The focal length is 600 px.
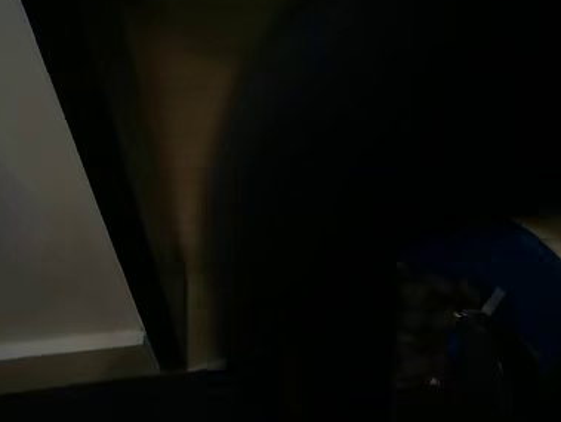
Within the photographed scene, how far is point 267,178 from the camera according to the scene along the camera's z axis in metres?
0.130

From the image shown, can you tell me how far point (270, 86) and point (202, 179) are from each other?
26 millimetres

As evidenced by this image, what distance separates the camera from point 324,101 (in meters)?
0.117

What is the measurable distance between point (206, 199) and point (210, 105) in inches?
0.91

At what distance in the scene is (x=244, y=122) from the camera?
0.118 metres

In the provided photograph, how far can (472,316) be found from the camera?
4.67 inches

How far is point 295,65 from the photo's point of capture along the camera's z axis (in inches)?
4.32

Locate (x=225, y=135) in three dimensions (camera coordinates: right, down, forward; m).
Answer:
(-0.010, -0.015, 0.120)

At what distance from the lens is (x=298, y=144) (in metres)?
0.124

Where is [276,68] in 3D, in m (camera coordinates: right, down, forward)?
(-0.001, -0.025, 0.110)

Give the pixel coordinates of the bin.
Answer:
(527, 289)

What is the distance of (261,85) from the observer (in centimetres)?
11.2

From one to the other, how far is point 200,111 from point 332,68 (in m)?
0.027

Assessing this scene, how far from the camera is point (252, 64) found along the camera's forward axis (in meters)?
0.110
